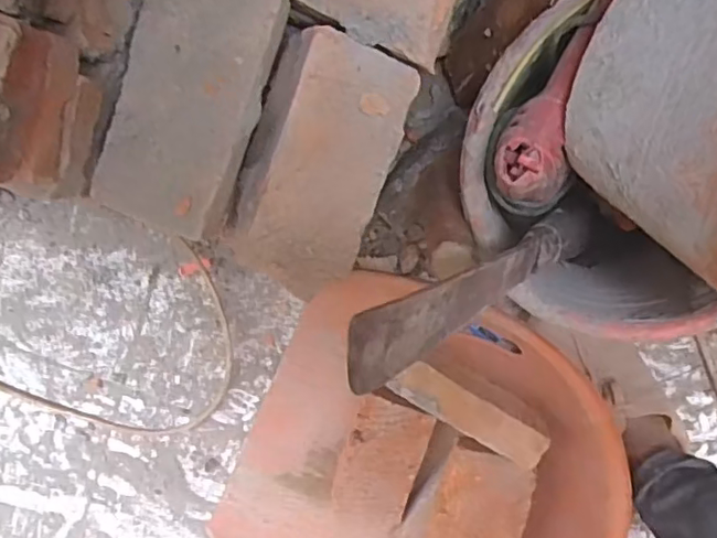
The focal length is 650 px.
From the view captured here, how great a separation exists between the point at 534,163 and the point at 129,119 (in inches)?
11.51

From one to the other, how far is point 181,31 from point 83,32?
6.5 cm

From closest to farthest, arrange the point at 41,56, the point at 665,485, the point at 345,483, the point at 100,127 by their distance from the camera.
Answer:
1. the point at 41,56
2. the point at 100,127
3. the point at 665,485
4. the point at 345,483

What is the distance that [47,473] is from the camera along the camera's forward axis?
0.83 meters

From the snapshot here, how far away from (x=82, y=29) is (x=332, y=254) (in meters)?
0.23

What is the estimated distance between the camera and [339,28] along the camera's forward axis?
1.527ft

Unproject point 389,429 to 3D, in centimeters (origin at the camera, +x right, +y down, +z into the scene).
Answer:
(3.5, 17.8, 71.6)

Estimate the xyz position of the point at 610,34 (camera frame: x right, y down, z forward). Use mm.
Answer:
(156, -145, 400)

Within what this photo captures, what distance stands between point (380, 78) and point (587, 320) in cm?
25.5

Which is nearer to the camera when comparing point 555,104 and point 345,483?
point 555,104

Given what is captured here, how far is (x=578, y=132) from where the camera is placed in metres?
0.43

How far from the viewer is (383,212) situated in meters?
0.67

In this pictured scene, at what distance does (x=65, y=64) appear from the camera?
0.39 m

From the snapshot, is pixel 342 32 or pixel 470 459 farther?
pixel 470 459

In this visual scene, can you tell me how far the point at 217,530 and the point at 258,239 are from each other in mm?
479

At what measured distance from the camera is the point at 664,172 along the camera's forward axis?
379mm

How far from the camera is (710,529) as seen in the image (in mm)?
577

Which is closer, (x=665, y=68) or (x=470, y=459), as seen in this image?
(x=665, y=68)

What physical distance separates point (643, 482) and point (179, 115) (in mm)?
559

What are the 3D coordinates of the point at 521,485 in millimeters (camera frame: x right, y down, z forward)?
(168, 224, 666)

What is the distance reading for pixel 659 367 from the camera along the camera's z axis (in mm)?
738

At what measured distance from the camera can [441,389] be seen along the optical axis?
0.65 meters

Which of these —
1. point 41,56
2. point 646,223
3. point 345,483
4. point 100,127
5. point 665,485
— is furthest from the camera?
point 345,483
